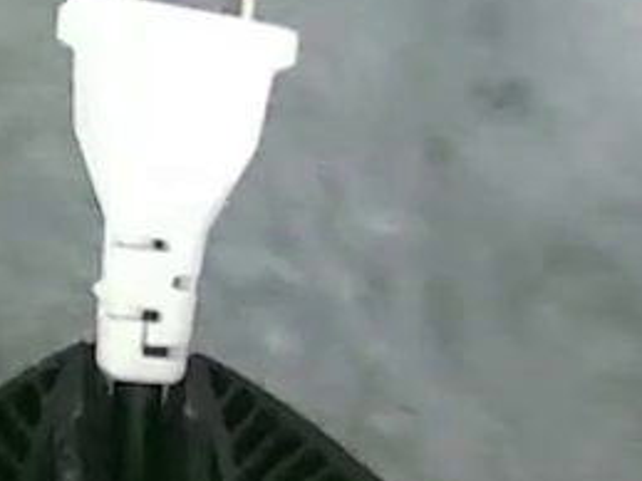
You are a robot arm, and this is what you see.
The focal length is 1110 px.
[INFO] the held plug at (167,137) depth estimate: 11.8 cm
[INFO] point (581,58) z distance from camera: 18.8 cm
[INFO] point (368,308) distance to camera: 20.9 cm
